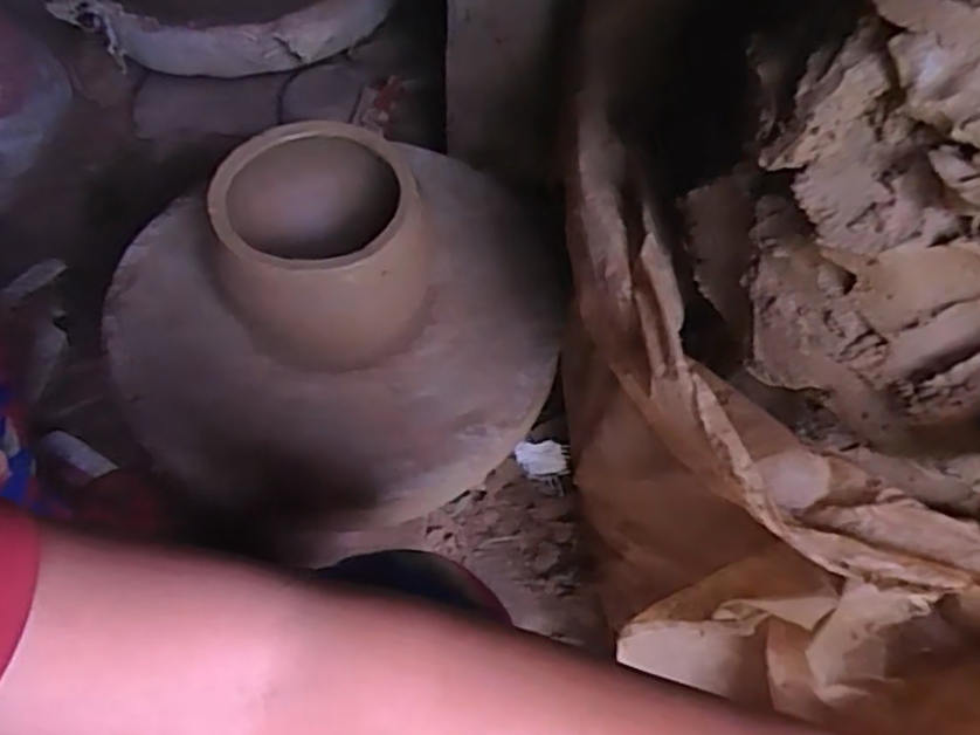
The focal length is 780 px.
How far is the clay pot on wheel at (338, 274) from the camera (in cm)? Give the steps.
Edges: (318, 121), (318, 364)
True span: about 17.8 cm
Apparent span = 364 - 121 = 243 px
Distance from the camera = focal length * true span / apparent span = 780 * 17.8 / 243 = 57.1 cm
